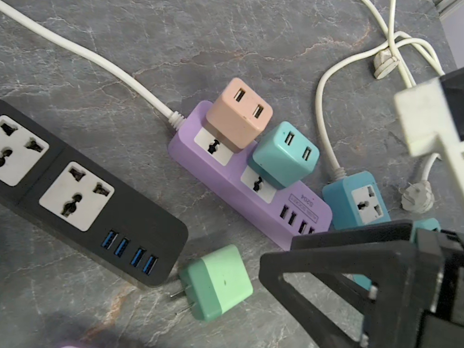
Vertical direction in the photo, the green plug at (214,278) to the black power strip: up.
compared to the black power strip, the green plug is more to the right in this shot.
